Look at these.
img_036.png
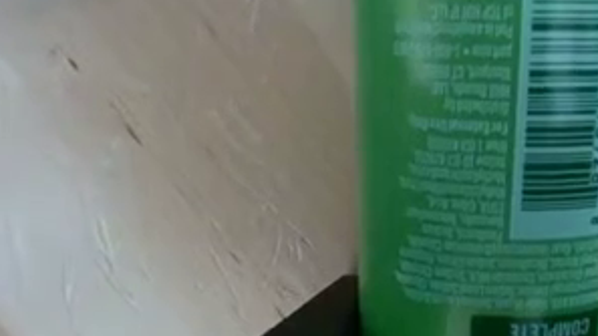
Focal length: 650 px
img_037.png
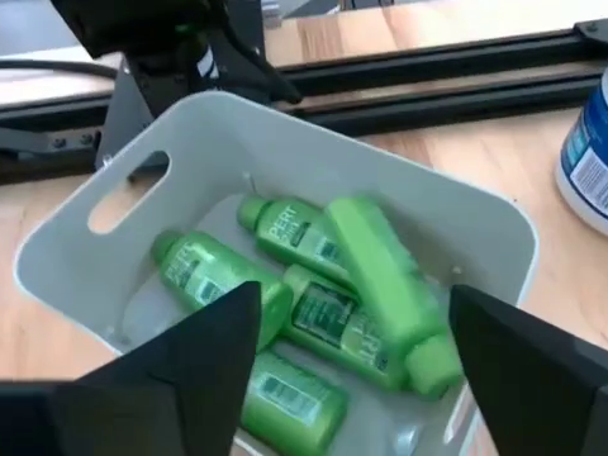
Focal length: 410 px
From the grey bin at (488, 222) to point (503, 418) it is 5 inches.
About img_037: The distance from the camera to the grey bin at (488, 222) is 7 inches.
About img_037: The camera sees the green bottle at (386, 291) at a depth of 7 inches.
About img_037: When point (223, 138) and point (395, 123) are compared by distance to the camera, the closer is point (223, 138).
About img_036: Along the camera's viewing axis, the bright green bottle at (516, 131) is 3 inches out.
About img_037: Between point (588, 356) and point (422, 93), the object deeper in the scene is point (422, 93).
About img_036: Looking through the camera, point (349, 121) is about 4 inches away.
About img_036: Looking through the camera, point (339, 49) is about 4 inches away.
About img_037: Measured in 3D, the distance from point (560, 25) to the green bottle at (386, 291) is 14 inches.
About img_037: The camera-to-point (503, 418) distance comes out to 3 inches.
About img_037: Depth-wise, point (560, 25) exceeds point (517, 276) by 8 inches.
